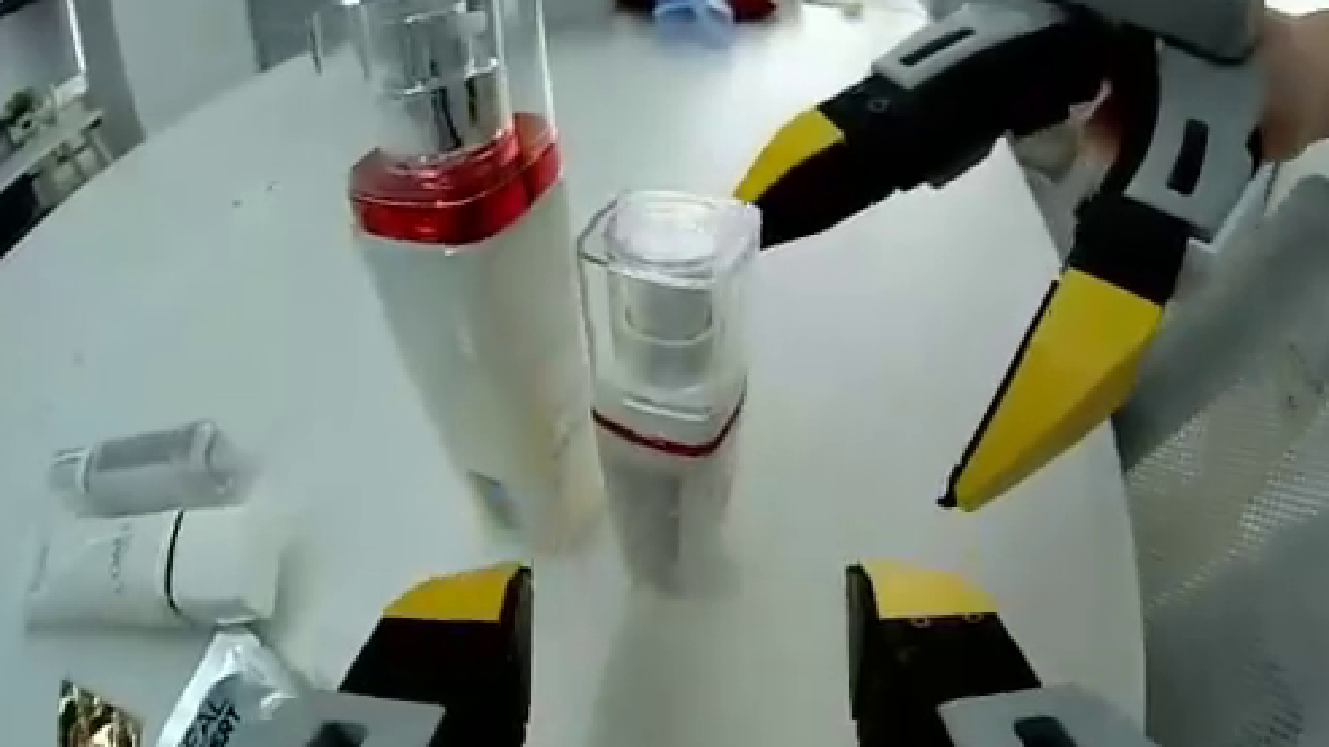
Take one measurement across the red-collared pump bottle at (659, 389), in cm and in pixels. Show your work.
Actual span: about 2.9 cm
Endpoints: (594, 384), (742, 397)
Span in pixels = sqrt((742 - 594)^2 + (397 - 384)^2) = 149 px
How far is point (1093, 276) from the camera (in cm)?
8.9
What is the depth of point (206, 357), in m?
0.236
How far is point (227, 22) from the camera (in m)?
1.718
